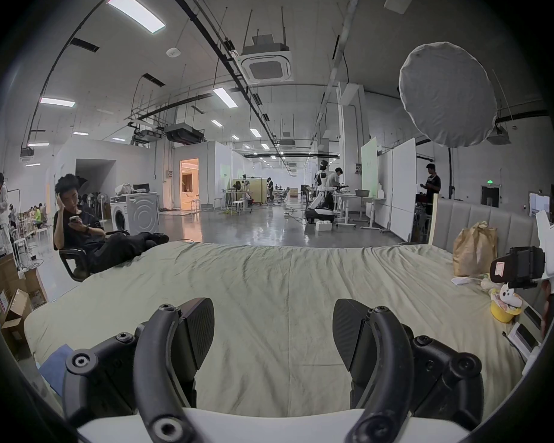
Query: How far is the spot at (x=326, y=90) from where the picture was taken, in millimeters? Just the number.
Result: 4599
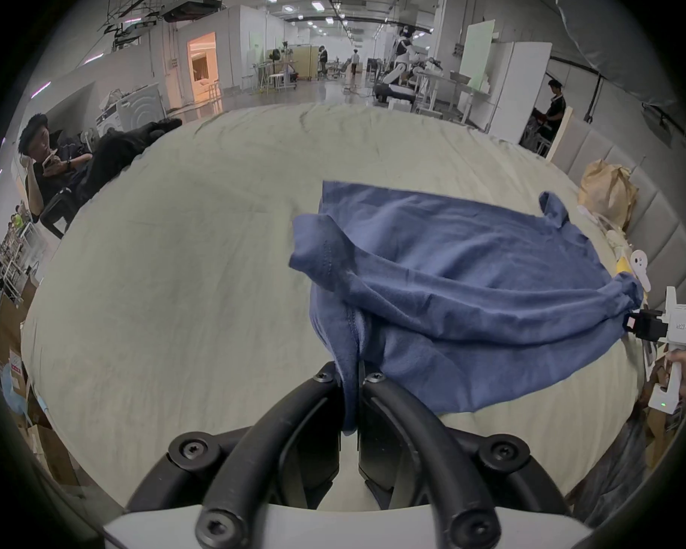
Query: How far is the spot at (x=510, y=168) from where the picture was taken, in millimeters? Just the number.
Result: 457
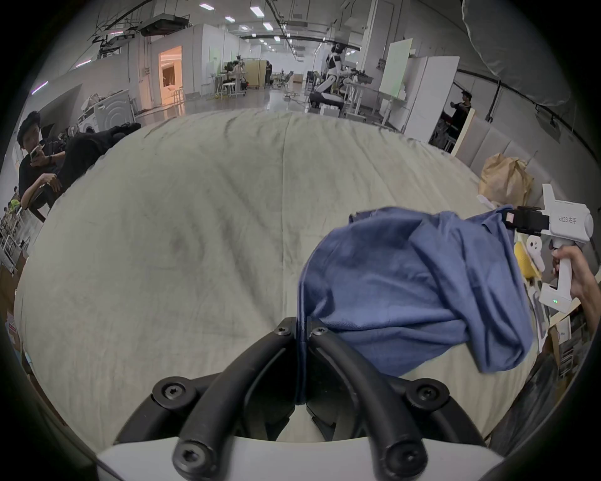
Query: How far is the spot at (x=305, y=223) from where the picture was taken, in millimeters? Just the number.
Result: 240
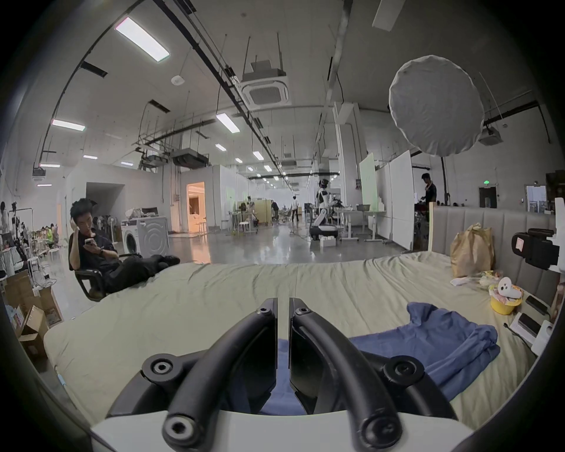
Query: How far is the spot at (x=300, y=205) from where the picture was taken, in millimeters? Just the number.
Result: 7178
